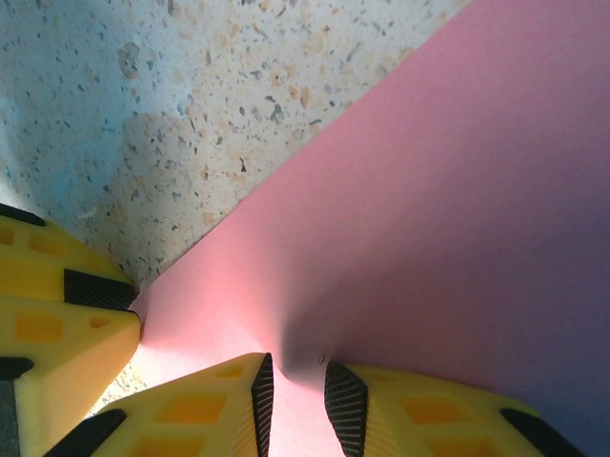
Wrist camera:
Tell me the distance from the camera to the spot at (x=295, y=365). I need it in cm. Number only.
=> 10
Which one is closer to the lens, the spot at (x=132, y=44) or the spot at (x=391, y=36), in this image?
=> spot at (x=391, y=36)
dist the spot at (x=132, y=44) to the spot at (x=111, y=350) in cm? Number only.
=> 8
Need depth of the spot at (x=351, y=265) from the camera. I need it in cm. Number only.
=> 8
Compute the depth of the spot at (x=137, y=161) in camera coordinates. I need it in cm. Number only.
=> 10
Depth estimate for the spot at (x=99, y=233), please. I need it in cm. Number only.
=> 13
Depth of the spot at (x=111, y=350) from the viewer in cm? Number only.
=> 10
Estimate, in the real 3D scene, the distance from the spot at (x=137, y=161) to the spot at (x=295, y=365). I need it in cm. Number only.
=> 7
